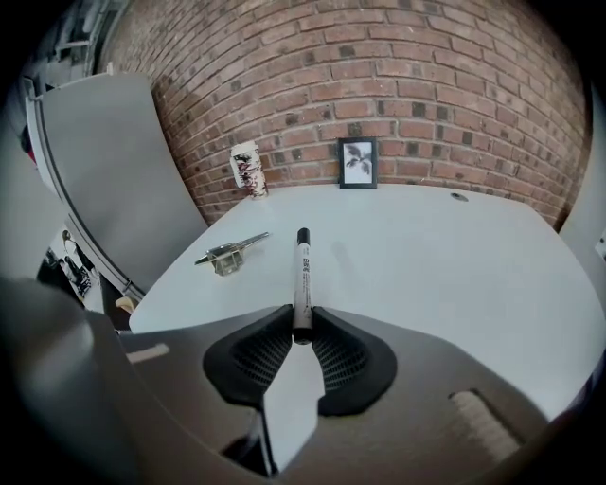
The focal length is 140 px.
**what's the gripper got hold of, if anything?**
It's holding a marker with a black cap between its two black fingers.

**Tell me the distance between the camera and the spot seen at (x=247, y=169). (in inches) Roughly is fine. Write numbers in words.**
Fifteen inches

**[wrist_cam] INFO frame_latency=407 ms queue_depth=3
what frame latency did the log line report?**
407 ms

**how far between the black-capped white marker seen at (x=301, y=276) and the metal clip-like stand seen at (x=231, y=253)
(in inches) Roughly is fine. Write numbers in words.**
Six inches

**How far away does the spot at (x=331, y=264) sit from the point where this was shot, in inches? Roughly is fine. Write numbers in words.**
Eight inches

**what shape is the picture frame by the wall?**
Upright rectangle

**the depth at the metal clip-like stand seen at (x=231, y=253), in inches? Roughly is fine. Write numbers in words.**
Nine inches

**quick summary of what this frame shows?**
A gripper with black fingers holds a marker over a white table, with a metal clip-like object, a patterned item and a black picture frame on it, in front of a brick wall.

